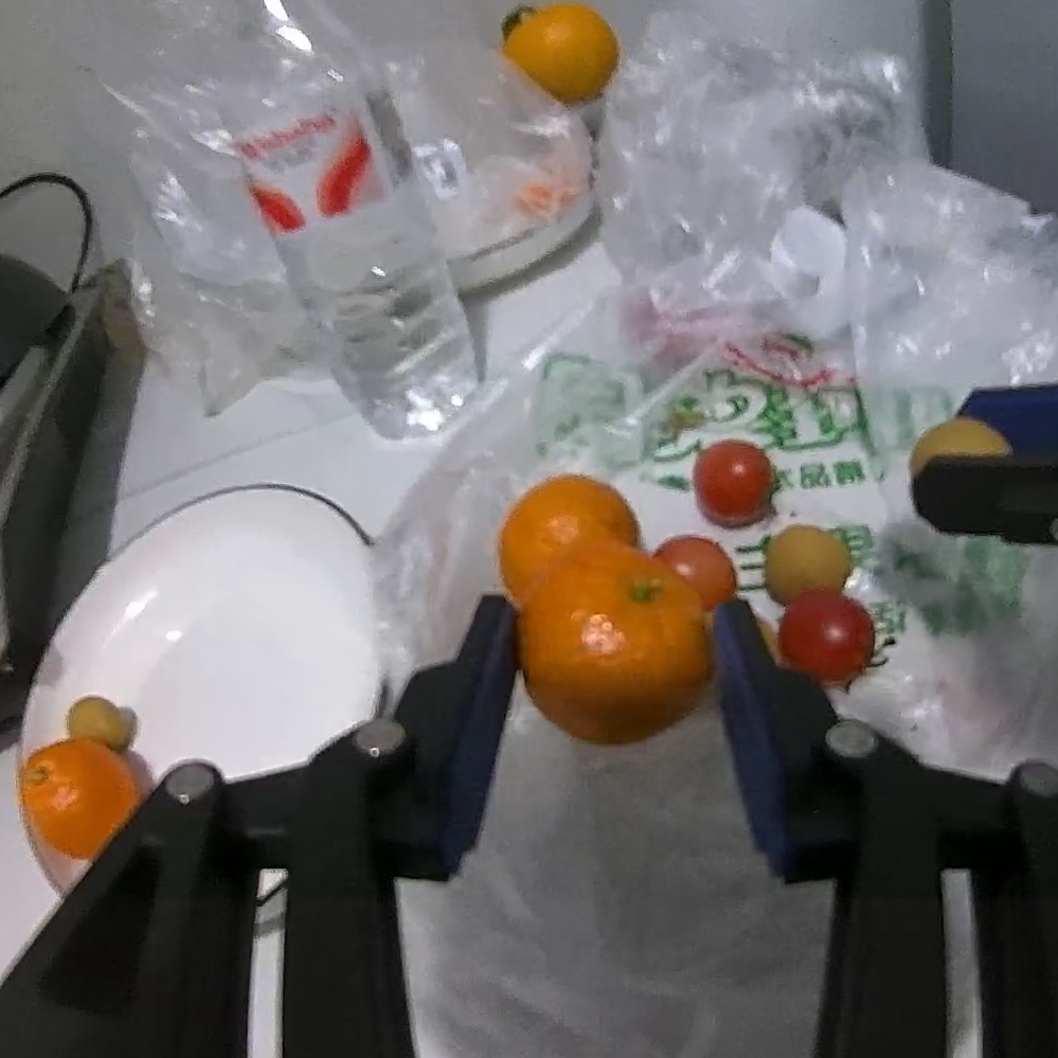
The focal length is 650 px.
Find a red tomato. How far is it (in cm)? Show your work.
Pixel: (734, 471)
Edge pixels: (733, 441), (733, 526)
Apparent span = 526 - 441 = 85 px
Actual span: about 2.8 cm
Distance = focal length * actual span / apparent span = 650 * 2.8 / 85 = 21.4 cm
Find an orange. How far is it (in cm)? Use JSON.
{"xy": [616, 658], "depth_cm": 10.6}
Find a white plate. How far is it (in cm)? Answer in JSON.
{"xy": [229, 624], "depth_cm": 21.5}
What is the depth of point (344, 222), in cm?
21.8
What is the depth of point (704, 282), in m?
0.240
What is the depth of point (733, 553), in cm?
21.2
